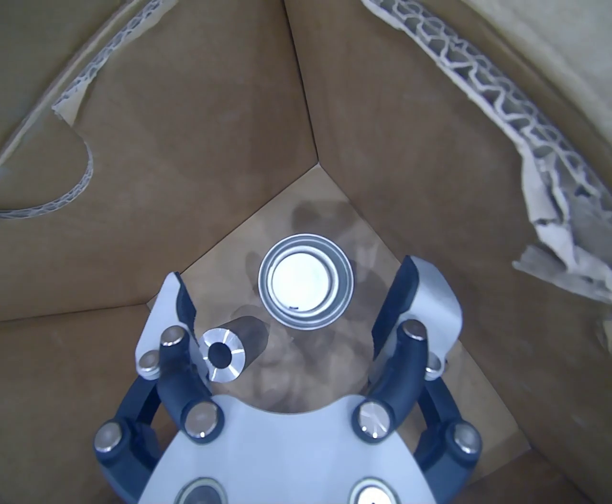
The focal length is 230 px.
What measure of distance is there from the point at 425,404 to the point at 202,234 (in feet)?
0.594

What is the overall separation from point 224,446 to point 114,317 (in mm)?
194

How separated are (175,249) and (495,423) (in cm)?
28.5

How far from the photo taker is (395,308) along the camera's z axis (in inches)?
3.52

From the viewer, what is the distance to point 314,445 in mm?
60

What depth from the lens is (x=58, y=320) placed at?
0.154 meters

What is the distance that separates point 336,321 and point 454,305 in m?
0.123

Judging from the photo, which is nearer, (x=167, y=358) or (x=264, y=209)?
(x=167, y=358)

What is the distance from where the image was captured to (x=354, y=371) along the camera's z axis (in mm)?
189

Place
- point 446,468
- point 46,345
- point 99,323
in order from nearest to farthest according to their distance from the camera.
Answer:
point 446,468, point 46,345, point 99,323

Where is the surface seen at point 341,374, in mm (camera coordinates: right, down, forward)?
(34, 97, 190)

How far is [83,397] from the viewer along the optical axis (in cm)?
14.8

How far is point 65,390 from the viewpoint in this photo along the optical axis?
0.140m

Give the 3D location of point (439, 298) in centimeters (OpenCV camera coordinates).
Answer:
(4.9, 1.5, 8.0)

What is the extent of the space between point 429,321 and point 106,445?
106 mm

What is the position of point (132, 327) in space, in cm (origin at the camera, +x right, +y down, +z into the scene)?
(-15.0, 6.3, 20.5)

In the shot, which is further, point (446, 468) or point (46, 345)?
point (46, 345)

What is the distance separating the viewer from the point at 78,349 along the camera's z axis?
0.158 m

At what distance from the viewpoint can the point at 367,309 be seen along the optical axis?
190 mm

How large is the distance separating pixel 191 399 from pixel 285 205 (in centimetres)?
16.8

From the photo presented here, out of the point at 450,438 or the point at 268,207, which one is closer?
the point at 450,438

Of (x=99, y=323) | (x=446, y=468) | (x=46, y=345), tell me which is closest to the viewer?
(x=446, y=468)

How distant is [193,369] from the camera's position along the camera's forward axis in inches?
3.14
